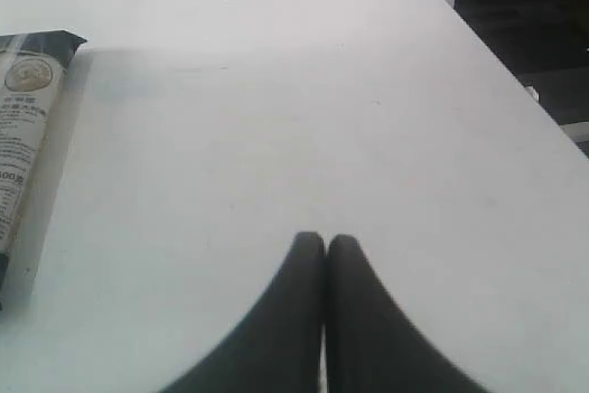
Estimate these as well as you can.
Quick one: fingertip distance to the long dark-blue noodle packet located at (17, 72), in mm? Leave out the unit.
390
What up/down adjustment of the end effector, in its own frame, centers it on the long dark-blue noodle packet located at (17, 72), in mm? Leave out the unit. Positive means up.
-37
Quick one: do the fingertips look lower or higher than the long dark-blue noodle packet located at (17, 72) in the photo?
lower
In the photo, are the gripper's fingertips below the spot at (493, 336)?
no
